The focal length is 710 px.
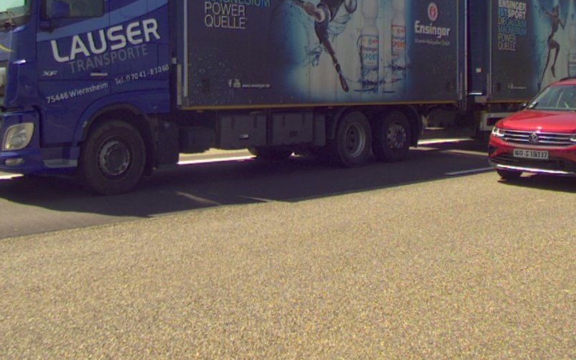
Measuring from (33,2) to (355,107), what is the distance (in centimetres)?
733

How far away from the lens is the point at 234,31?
10.4 metres

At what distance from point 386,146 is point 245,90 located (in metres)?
3.88

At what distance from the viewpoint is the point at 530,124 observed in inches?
432

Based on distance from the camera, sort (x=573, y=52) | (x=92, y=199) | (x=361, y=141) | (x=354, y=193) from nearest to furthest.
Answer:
(x=92, y=199) < (x=354, y=193) < (x=361, y=141) < (x=573, y=52)

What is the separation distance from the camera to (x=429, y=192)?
10117 millimetres

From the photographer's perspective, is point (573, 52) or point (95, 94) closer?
point (95, 94)

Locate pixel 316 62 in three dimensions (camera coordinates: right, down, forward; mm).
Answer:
(466, -1883, 11778)

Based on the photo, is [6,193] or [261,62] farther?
[261,62]

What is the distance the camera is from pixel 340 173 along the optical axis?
11.8 metres

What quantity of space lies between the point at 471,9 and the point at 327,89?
5683 millimetres

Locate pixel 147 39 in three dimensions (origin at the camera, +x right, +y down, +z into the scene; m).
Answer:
(-1.91, -1.83, 9.36)

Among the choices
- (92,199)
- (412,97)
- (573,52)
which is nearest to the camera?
(92,199)

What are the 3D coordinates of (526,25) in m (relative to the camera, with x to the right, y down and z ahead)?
(5.59, -3.50, 16.89)

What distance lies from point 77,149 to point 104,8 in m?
1.77

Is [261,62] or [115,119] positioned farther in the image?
[261,62]

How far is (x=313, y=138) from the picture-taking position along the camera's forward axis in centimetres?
1210

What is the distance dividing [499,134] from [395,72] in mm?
2568

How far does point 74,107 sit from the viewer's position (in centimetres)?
864

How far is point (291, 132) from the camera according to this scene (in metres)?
11.6

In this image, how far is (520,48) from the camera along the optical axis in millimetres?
16817

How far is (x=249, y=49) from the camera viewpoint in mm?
10683

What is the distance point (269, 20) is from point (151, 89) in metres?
2.47
